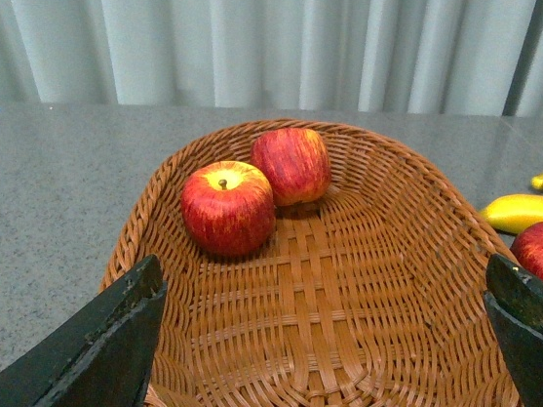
1. Should a rope on the wicker basket near x=356, y=308 be pulled rightwards to centre it in the frame?
no
2. If I poke the wicker basket near x=356, y=308 on its right side, will it slide toward the centre of the photo?
yes
